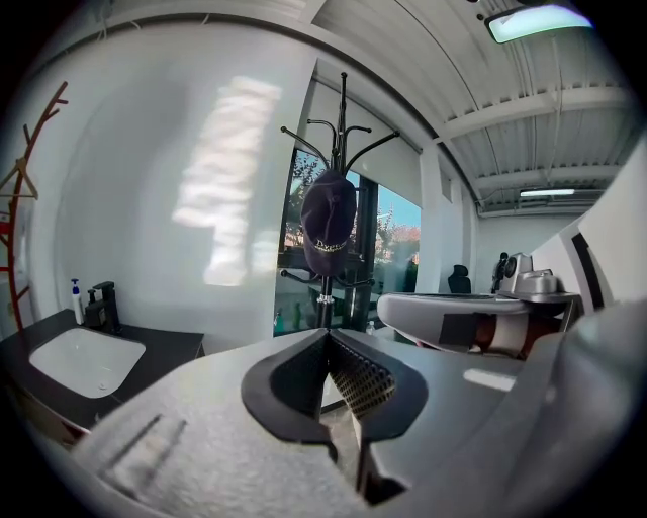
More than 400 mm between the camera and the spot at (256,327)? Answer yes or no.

Yes

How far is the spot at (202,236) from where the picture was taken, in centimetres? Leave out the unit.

47.1

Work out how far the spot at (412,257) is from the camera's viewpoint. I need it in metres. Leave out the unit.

1.609

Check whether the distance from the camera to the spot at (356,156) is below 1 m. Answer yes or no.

Yes

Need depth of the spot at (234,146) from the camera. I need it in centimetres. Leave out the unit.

49.1

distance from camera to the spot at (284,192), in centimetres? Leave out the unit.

61.7

